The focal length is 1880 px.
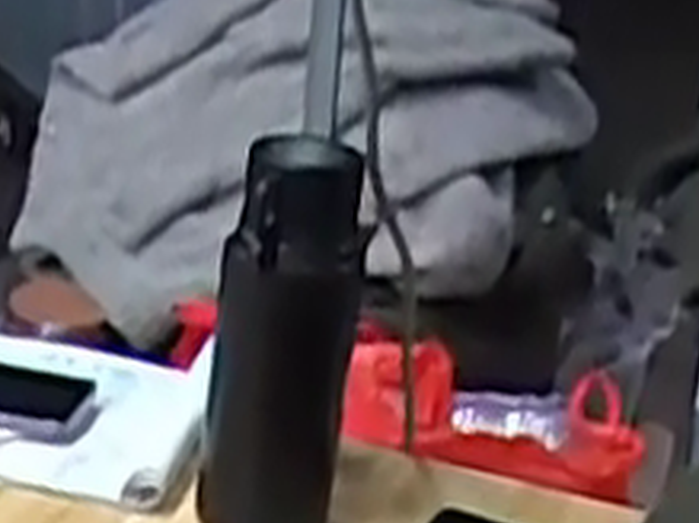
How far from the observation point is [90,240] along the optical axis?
61.38 inches

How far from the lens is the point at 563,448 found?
130.5 cm

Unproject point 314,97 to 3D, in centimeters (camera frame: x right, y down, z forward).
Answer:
(-2.6, -11.7, 135.5)

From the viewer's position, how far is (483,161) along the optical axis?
1.629 meters

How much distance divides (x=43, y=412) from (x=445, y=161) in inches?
20.57

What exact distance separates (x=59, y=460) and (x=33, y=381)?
123 millimetres

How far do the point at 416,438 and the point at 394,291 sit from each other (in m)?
0.172

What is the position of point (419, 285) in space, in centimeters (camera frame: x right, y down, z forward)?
(5.4, 1.9, 148.7)

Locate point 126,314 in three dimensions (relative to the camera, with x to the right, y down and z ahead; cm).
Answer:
(-17.7, 4.1, 148.0)

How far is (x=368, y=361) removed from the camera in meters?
1.407

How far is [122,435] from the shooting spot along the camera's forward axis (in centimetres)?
120.2

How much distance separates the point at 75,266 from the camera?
1551 millimetres

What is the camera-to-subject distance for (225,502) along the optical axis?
1140 mm

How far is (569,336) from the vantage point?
1.394 metres

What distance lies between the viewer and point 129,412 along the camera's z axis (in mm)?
1232

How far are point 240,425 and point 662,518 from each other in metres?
0.257
